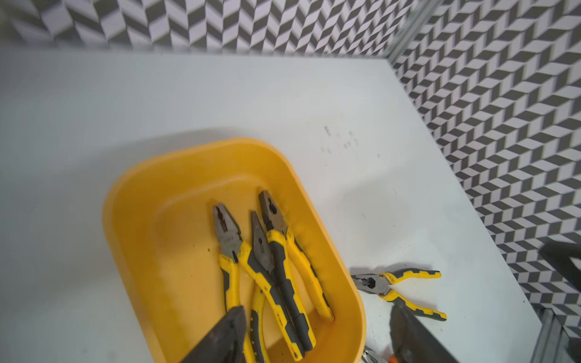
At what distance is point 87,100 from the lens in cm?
25.7

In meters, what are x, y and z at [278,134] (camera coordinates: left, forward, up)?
(0.044, 0.357, 0.093)

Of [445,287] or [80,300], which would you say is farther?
[445,287]

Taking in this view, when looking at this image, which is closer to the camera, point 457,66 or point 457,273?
point 457,273

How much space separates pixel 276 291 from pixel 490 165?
0.555 m

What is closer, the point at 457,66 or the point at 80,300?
the point at 80,300

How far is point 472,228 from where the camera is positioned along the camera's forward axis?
0.497 meters

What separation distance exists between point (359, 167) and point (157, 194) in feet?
1.090

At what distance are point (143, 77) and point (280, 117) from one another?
0.208 m

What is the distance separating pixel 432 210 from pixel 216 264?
1.464 ft

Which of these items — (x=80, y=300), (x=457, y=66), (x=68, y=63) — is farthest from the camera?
(x=457, y=66)

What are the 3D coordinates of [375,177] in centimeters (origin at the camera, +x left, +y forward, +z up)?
(-14.7, 41.7, 2.7)

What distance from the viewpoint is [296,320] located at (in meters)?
0.229

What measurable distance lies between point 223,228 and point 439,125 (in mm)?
582

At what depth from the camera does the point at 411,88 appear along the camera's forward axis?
565mm

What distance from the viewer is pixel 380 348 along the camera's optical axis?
29.3 cm

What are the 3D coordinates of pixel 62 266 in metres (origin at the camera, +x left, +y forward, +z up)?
(0.227, 0.191, -0.066)

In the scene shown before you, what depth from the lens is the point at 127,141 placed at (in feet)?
0.835

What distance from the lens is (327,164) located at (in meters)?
0.375

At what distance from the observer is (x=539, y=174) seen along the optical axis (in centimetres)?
42.0

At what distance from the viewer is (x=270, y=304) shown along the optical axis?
9.19 inches

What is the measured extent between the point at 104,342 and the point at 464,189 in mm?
716

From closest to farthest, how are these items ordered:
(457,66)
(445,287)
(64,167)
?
(64,167), (445,287), (457,66)
